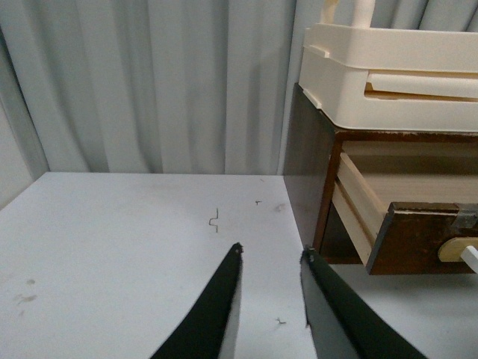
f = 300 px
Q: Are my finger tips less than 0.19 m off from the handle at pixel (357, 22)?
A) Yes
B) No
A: B)
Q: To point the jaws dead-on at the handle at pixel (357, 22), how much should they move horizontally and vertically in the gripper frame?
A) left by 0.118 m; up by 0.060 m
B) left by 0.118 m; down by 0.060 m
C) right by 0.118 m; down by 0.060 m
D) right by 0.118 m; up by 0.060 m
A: D)
